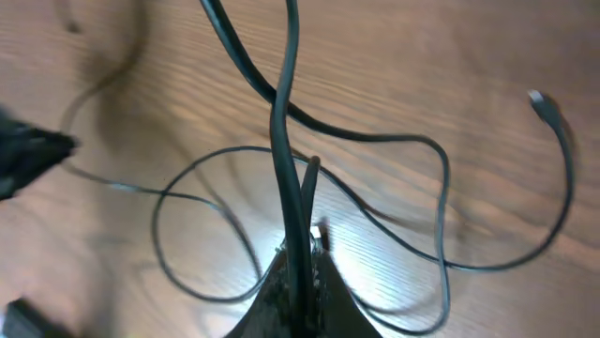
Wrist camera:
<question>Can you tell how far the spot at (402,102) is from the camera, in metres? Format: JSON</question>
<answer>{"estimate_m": 0.282}</answer>
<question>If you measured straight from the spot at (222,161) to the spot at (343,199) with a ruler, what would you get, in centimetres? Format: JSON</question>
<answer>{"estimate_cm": 15.0}</answer>
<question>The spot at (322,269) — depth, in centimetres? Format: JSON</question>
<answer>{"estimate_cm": 8.1}</answer>
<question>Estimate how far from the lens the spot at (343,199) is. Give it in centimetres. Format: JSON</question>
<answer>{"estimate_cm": 30.5}</answer>
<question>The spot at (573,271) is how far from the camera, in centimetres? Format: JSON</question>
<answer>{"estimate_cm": 23.7}</answer>
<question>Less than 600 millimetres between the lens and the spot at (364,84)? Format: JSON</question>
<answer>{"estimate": true}</answer>
